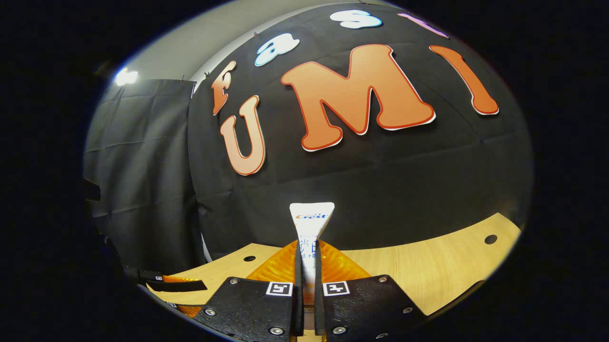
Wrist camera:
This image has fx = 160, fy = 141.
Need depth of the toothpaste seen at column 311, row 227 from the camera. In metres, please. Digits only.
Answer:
0.149
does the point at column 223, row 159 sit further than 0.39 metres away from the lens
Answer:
yes
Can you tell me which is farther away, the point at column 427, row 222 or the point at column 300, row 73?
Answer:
point at column 300, row 73
